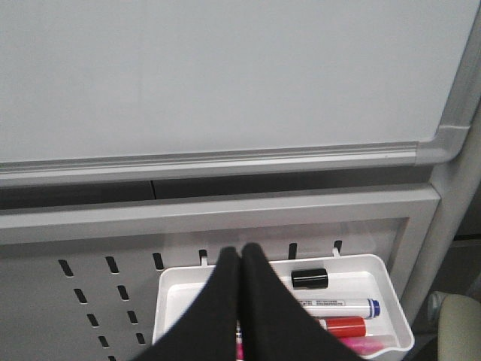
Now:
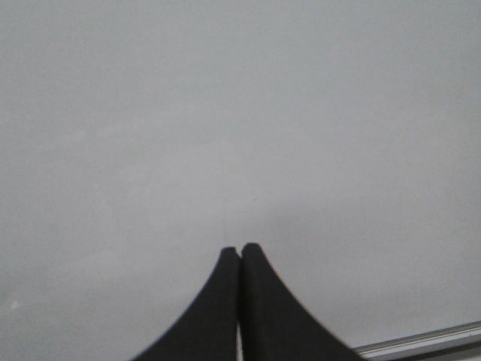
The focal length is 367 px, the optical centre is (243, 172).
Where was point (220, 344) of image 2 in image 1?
on the gripper
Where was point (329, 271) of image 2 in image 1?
[250, 27]
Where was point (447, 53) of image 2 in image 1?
out of view
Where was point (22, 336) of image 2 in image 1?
out of view
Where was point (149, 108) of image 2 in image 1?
out of view
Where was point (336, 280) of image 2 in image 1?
[256, 44]
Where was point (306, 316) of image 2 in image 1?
on the gripper
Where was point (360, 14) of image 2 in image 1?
out of view
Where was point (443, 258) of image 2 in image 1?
[386, 48]
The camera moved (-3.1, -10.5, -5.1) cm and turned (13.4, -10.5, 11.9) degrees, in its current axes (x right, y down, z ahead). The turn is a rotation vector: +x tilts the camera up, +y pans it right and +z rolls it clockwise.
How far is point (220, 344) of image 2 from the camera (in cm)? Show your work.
Match in image 1: it moves with the camera, so can't triangulate
Depth by eye ≈ 6.5 cm
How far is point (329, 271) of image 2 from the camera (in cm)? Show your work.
Match in image 1: (250, 27)
Lens distortion: small
With the camera's turn undone = (250, 27) rotated by (-13.4, 10.5, -11.9) degrees = (295, 113)
Disparity in y = 113 - 271 = -158 px
Pixels from centre = 113 - 172 = -59 px
Depth = (focal length · move down - pixels from centre · move ahead) / disparity = (367 · (-10.5) - (-59) · (-5.1)) / (-158) = (-3853.5 - 300.9) / (-158) = -4154.4 / (-158) = 26.3 cm
